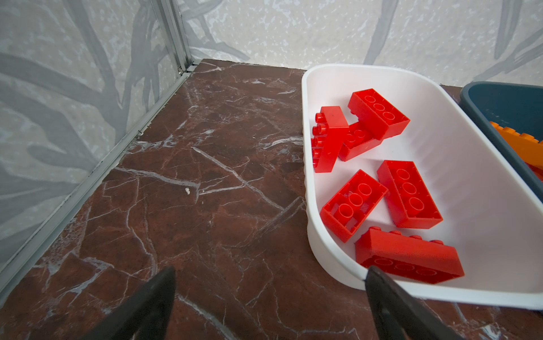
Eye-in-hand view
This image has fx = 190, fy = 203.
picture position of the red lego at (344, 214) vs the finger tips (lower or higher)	Higher
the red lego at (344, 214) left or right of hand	Right
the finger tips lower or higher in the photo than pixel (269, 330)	Higher
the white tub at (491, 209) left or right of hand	Right
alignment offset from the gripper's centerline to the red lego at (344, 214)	Right: 69 millimetres / down: 25 millimetres
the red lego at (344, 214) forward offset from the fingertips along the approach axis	77 millimetres
